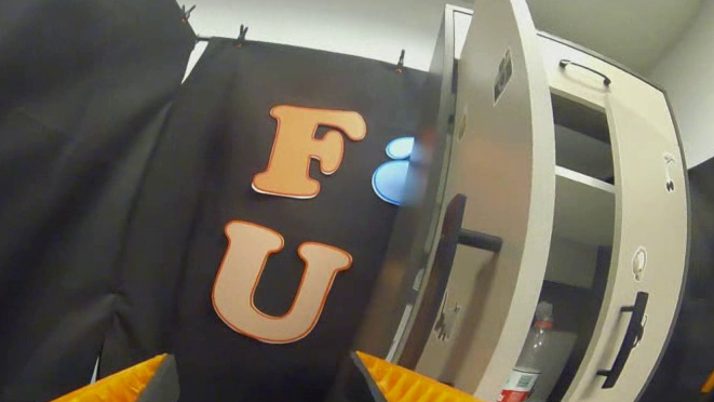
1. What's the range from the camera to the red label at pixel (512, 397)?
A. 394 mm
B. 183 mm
A
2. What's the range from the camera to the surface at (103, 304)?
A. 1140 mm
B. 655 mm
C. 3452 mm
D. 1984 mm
B
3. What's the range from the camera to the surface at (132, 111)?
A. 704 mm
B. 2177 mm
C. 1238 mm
A
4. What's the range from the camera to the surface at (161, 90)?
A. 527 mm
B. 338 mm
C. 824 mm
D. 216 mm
C
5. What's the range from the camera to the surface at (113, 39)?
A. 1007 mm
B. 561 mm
B
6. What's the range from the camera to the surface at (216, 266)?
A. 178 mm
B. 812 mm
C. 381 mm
B
